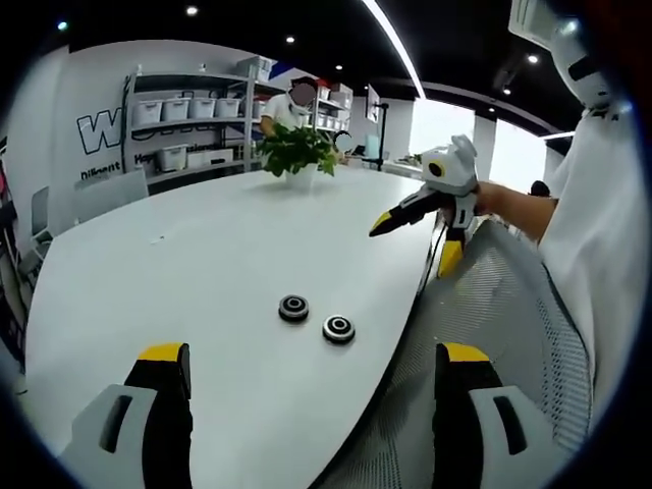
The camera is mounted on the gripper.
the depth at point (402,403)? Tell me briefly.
Close to 180 mm.
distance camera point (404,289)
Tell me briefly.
Roughly 376 mm from the viewpoint.
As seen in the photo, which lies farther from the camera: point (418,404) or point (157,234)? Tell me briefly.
Point (157,234) lies farther out.
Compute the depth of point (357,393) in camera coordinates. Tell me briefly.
I'd say 201 mm.
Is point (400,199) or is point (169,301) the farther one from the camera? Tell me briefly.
Point (400,199) is deeper.
